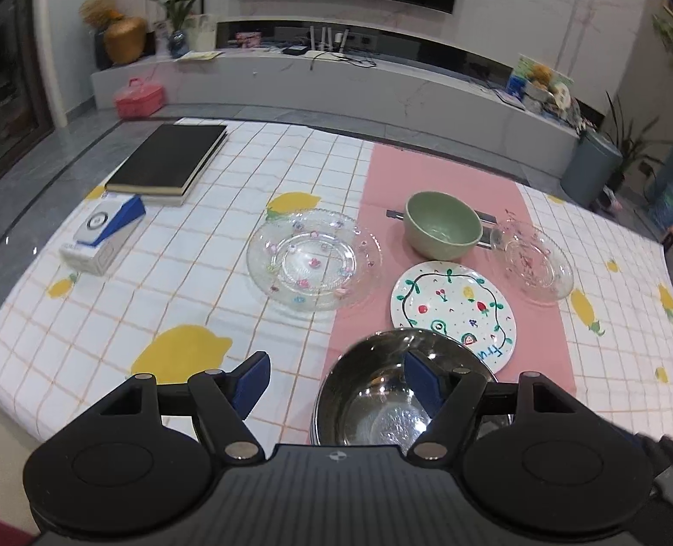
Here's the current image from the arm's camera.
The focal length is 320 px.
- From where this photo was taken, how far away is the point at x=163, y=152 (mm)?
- Around 431 millimetres.
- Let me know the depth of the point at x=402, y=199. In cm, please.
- Around 44.3 centimetres.
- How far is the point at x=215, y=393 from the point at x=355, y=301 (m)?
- Around 0.245 metres.
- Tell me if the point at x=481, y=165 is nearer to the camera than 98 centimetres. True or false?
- False.
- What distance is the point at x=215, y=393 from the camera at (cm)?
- Around 8.3 centimetres.
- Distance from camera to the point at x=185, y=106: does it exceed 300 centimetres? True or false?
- False.
